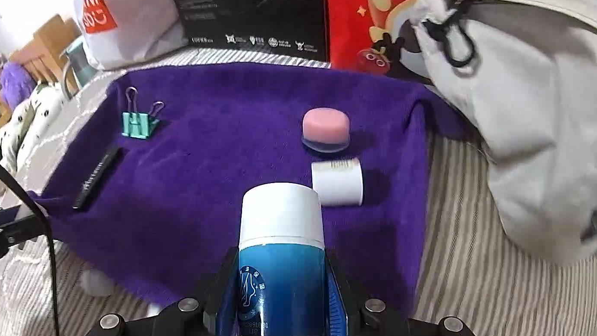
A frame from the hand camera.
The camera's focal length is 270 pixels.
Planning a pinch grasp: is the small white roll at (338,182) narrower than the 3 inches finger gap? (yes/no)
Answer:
yes
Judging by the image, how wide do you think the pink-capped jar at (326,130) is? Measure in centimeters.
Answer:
3.4 centimeters or so.
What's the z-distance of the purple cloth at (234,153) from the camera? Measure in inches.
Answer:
Maybe 8.6 inches.
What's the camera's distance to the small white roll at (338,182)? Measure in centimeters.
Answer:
It's about 16.1 centimeters away.
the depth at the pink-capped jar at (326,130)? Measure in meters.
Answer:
Approximately 0.178 meters.
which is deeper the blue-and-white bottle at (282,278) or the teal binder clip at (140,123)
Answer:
The teal binder clip is deeper.
